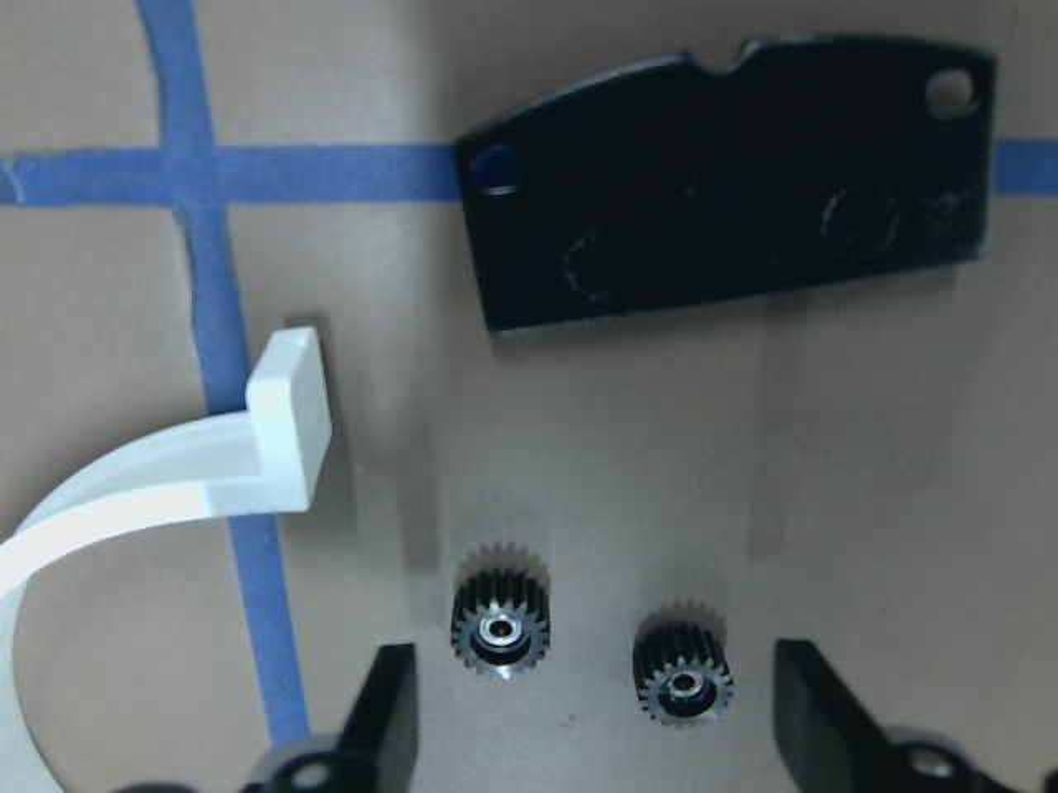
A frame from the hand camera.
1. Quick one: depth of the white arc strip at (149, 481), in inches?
5 inches
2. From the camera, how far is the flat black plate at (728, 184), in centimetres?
13 centimetres
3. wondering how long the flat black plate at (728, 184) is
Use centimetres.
9 centimetres
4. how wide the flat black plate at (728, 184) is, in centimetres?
4 centimetres
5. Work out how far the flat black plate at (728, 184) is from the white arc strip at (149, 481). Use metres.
0.11 metres
